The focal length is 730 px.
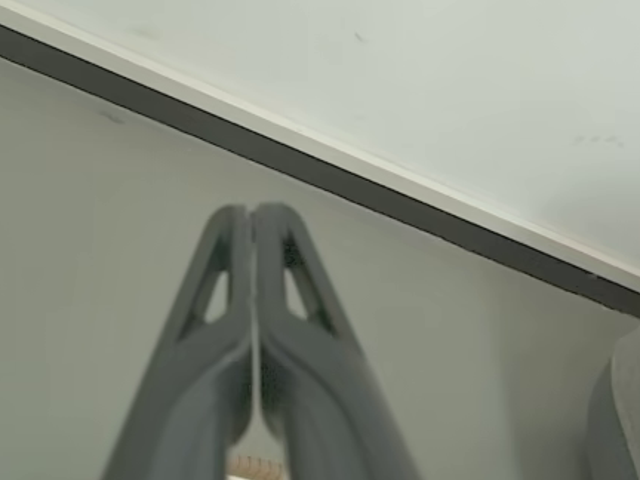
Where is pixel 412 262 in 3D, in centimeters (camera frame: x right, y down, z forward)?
(10.7, 2.5, 87.5)

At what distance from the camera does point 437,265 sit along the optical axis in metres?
0.89

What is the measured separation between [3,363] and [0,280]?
0.08 m

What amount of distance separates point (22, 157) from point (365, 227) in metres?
0.40

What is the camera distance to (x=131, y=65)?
2.441 feet

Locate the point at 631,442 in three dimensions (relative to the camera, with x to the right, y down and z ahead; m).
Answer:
(0.269, 0.174, 0.678)

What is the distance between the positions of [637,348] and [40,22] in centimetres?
66.6

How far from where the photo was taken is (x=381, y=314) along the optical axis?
793 millimetres

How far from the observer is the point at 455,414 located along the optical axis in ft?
2.48

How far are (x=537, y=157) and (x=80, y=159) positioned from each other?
19.84 inches

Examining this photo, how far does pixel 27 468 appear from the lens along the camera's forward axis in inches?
20.12

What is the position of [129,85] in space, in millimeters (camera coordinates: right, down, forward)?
(-209, -171, 769)

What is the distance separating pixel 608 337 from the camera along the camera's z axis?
0.97 meters

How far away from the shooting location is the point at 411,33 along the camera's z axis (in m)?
0.73

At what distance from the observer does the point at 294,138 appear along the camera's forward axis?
81.2 cm

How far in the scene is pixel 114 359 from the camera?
600 mm

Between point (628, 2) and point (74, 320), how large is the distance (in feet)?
1.93

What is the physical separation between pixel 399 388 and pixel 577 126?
343mm
